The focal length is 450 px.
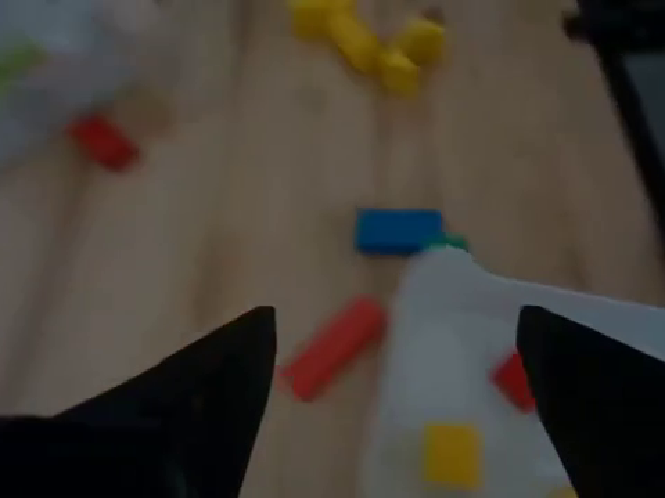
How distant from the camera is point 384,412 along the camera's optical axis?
279mm

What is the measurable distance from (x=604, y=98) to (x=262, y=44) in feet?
1.052

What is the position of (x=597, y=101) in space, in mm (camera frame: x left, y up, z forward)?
(-221, 123, 359)

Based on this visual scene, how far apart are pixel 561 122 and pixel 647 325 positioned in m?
0.189

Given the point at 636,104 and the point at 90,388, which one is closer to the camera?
the point at 90,388

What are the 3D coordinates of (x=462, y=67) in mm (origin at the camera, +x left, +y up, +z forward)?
(-117, 164, 399)

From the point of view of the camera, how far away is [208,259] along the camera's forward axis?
0.350 metres

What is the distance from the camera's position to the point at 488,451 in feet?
0.836

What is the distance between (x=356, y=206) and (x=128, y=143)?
210 millimetres

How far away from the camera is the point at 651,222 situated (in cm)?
30.6

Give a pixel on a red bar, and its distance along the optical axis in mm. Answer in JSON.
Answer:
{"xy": [334, 345], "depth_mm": 291}

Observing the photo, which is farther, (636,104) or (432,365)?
(636,104)

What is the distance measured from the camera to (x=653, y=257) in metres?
0.295

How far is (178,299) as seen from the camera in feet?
1.113

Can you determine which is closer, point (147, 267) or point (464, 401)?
point (464, 401)

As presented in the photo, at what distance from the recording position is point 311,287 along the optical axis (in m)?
0.326

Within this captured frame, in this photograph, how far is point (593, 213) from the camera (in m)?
0.316

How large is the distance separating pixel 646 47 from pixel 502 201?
0.681 feet
